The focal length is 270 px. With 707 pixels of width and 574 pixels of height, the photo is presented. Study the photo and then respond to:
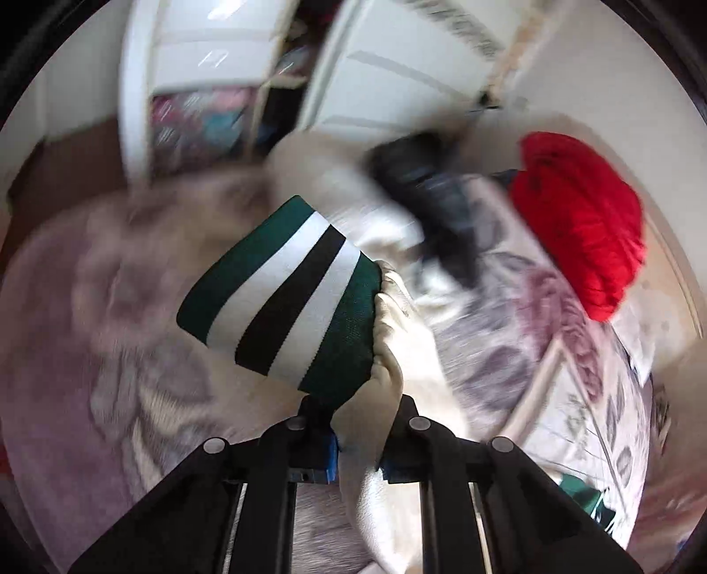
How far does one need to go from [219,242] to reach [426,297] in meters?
0.238

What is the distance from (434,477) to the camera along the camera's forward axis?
54 mm

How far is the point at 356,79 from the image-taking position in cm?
73.2

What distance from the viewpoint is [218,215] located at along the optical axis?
286 mm

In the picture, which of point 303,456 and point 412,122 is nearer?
point 303,456

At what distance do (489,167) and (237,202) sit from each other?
1522 millimetres

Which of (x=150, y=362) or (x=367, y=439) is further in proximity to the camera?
(x=150, y=362)

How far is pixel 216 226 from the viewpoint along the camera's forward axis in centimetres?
27.7

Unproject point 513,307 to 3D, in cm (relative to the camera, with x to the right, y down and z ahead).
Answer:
(27.4, 1.2, 40.7)

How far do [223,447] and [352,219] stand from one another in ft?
0.645

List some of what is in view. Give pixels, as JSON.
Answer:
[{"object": "red garment", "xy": [583, 221]}, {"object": "mauve fleece blanket", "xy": [89, 309]}, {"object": "cream sleeve", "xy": [411, 349]}]

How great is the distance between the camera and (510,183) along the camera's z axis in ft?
2.613

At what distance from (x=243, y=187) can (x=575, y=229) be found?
789 mm

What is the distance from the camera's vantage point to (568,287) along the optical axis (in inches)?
23.30

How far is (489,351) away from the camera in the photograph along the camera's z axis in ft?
1.093

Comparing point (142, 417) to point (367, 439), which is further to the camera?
point (142, 417)

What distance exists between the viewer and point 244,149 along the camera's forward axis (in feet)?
3.109

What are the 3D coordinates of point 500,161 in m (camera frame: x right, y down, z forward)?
(0.842, -0.789, 1.238)
